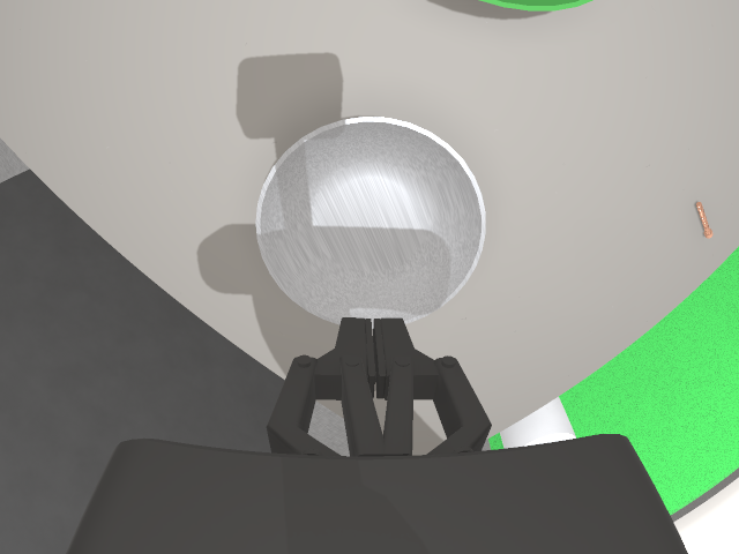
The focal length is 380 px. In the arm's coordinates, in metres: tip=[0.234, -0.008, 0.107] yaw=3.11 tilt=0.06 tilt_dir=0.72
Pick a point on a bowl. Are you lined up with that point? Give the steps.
Bowl: at (371, 221)
Going straight down, the gripper lands at: (371, 211)
Gap right in the picture ≈ 0.000 m
Gap up in the picture ≈ -0.007 m
Picture right, in the arm's axes = (cos(yaw), sin(yaw)) = (cos(3.11), sin(3.11)) = (-1.000, 0.032)
Picture up, in the arm's axes = (-sin(yaw), cos(yaw)) = (-0.032, -1.000)
Move = gap right × picture right + gap up × picture up = 0.000 × (-1.000, 0.032) + (-0.007) × (-0.032, -1.000) = (0.000, 0.007) m
New position = tip + move = (0.234, -0.008) + (0.000, 0.007) = (0.234, -0.001) m
Length of the move = √(0.000² + 0.007²) = 0.007 m
Lined up (within 0.02 m)? 0.007 < 0.02, so yes
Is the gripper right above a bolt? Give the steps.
Bolt: at (704, 221)
Going straight down, the gripper lands at: (371, 211)
Gap right in the picture ≈ 0.306 m
Gap up in the picture ≈ 0.024 m (measured parallel to the ground, though from here the point appears below the landing spot)
Picture right, in the arm's axes = (cos(yaw), sin(yaw)) = (cos(3.11), sin(3.11)) = (-1.000, 0.032)
Picture up, in the arm's axes = (-sin(yaw), cos(yaw)) = (-0.032, -1.000)
Move = gap right × picture right + gap up × picture up = 0.306 × (-1.000, 0.032) + 0.024 × (-0.032, -1.000) = (-0.307, -0.014) m
New position = tip + move = (0.234, -0.008) + (-0.307, -0.014) = (-0.073, -0.022) m
Length of the move = √((-0.307)² + (-0.014)²) = 0.307 m
Lined up (within 0.02 m)? 0.307 ≥ 0.02, so no
